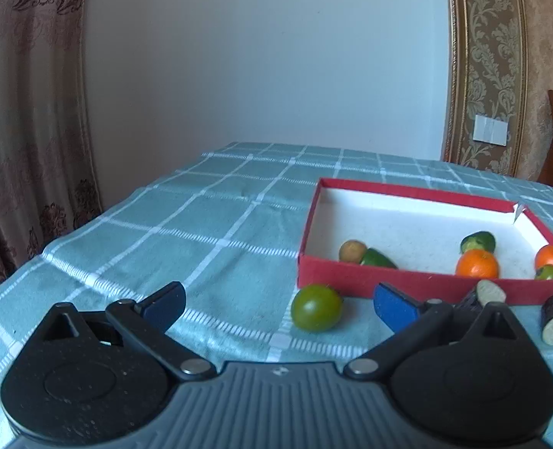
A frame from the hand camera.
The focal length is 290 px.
Q1. From the camera, how far is the spot at pixel (214, 322), in centimeters? Digits only.
A1. 19.3

Q2. quick check: the spot at pixel (519, 220) or the spot at pixel (262, 55) closer to cam?
A2. spot at pixel (519, 220)

Q3. Is the separation between the spot at pixel (432, 26) and the camera under 50 cm?
A3. No

Q4. camera to the spot at pixel (166, 400) distance pls
Measure in centimeters. Digits only.
A4. 4.8

Q5. what's the real distance the spot at pixel (166, 400) to the spot at pixel (519, 220)
Measure in centimeters. Digits only.
A5. 46.5

Q6. From where this photo was taken, how far away is the spot at pixel (307, 30), in centimeters? Digits only.
A6. 72.0

Q7. What's the camera's distance to the spot at pixel (363, 7), in centimeters? Digits only.
A7. 66.8

